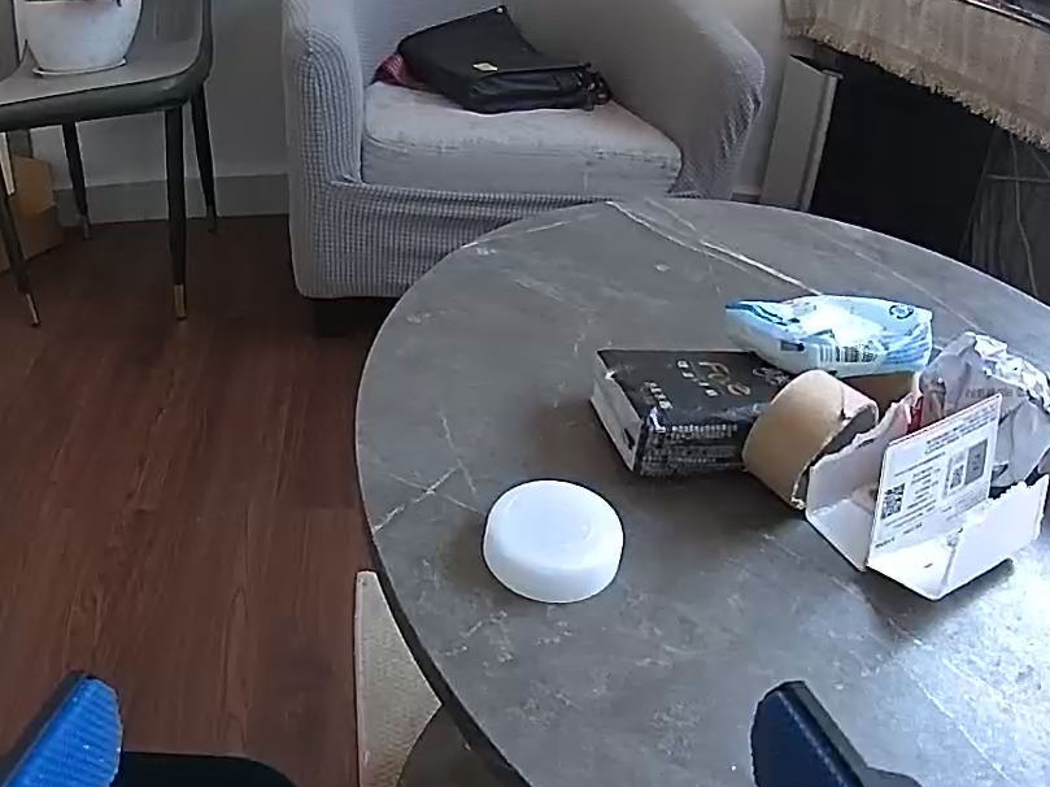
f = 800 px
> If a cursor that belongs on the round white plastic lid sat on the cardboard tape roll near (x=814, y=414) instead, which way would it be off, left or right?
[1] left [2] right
2
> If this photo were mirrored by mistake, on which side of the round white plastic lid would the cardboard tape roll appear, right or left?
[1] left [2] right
1
